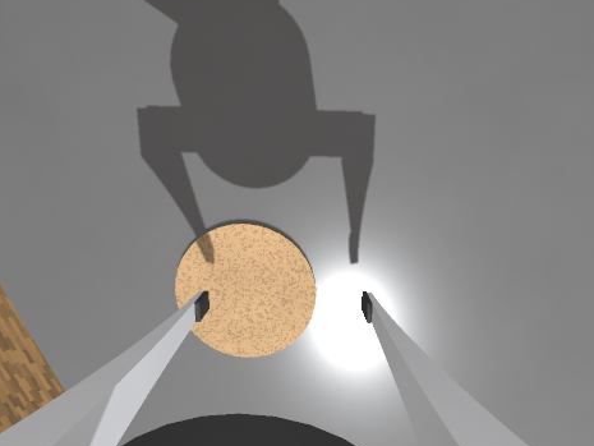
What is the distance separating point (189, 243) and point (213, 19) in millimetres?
129

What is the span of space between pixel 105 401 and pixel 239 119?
0.487ft

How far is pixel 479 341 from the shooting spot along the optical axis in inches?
7.93

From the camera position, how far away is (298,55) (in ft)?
0.583

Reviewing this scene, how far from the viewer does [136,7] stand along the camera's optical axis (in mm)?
179

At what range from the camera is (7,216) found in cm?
20.7

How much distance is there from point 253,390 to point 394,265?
0.129 meters

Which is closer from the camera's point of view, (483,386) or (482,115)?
(482,115)

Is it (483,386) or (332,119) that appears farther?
(483,386)

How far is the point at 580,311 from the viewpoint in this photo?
194mm

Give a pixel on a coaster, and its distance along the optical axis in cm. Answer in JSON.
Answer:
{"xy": [248, 289], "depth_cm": 20.1}

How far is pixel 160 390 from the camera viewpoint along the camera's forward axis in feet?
0.732

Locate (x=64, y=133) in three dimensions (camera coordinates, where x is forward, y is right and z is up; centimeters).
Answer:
(19.4, -13.9, 5.3)

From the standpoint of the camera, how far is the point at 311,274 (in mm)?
196

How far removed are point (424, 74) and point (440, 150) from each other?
4.2 cm

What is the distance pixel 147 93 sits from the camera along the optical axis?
0.187 metres

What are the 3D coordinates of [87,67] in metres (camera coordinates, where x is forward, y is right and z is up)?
(0.186, -0.120, 0.089)
